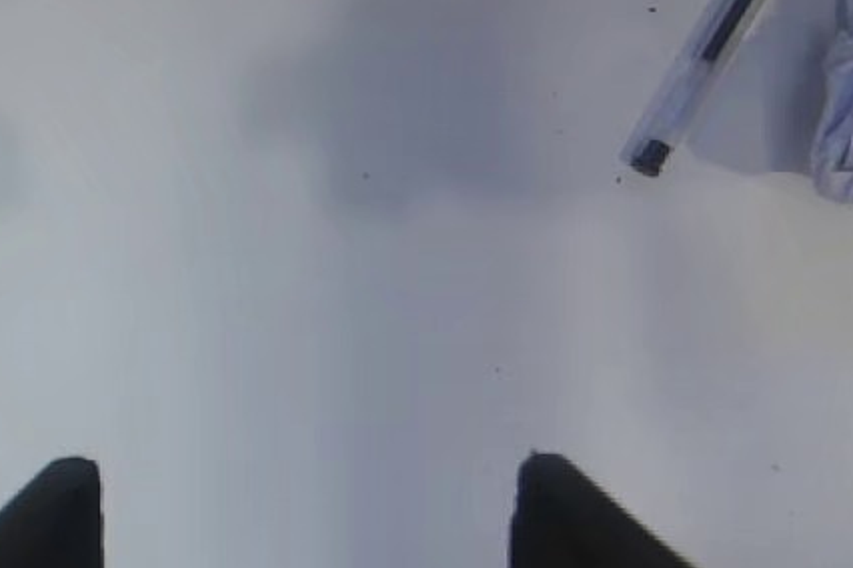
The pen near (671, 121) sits 21.9 centimetres from the gripper's fingertips.
